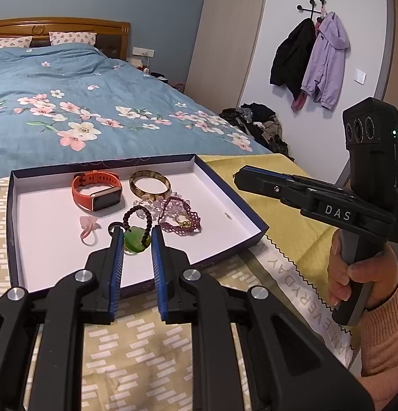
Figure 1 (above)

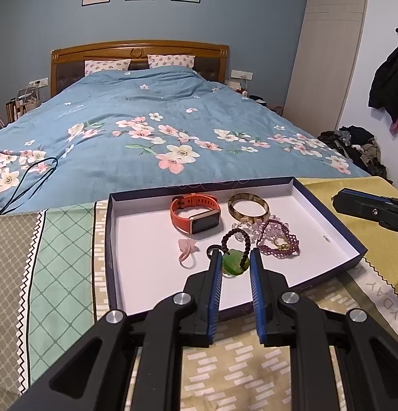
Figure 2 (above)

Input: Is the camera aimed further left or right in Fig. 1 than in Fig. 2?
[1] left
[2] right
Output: 2
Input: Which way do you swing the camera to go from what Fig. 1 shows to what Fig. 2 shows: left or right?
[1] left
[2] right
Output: 1
